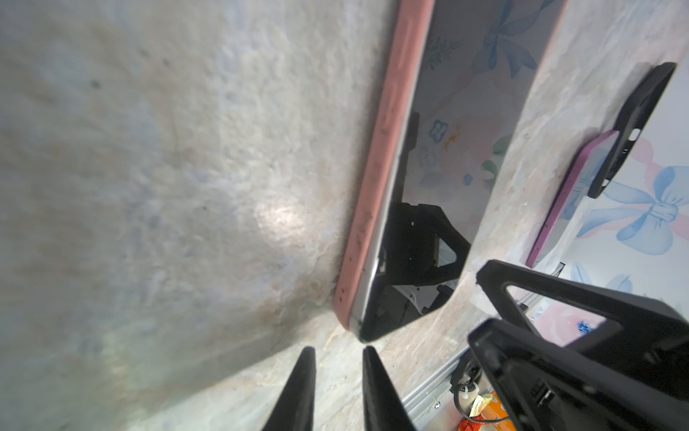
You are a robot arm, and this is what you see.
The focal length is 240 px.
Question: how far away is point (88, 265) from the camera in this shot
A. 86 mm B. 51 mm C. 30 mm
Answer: B. 51 mm

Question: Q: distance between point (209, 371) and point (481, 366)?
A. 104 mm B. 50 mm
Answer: A. 104 mm

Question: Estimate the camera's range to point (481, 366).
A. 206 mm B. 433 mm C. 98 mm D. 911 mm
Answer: C. 98 mm

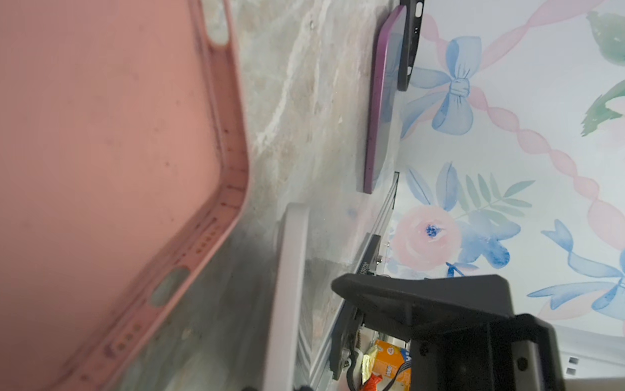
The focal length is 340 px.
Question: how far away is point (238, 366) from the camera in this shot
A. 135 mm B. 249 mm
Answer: A. 135 mm

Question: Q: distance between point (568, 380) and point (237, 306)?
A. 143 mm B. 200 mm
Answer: A. 143 mm

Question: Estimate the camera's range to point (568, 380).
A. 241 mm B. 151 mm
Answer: B. 151 mm

